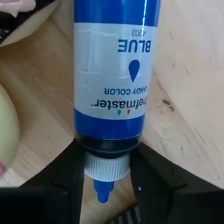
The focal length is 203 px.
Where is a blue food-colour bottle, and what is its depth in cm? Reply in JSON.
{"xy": [116, 68], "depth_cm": 8.0}
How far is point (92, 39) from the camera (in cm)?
7.9
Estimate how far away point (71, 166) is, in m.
0.073
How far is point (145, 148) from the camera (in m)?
0.093
